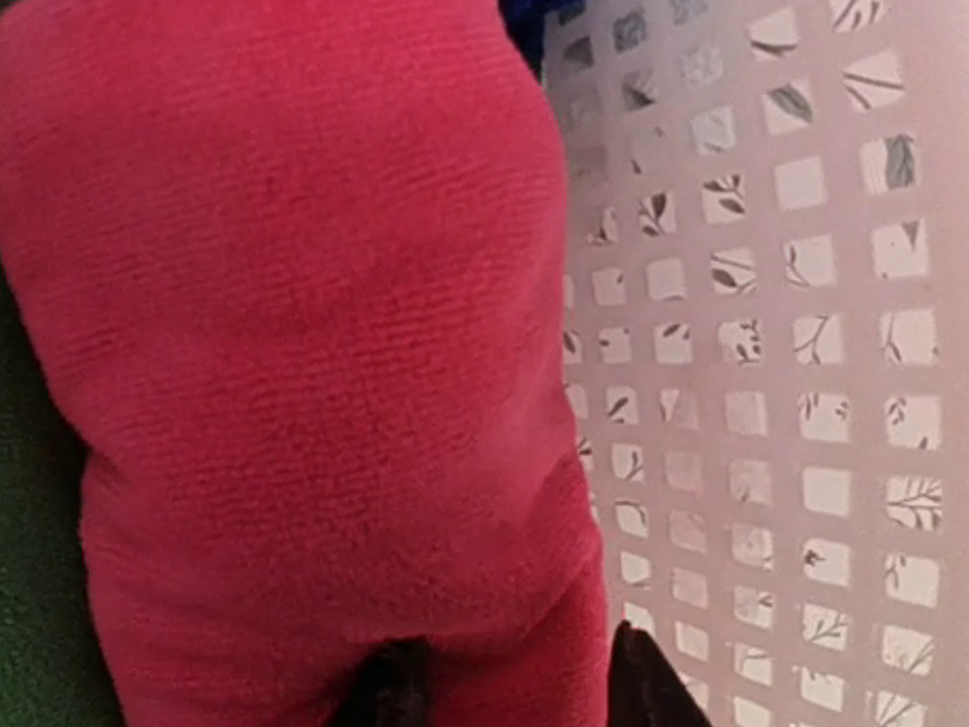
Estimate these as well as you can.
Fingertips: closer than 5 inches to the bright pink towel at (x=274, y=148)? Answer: yes
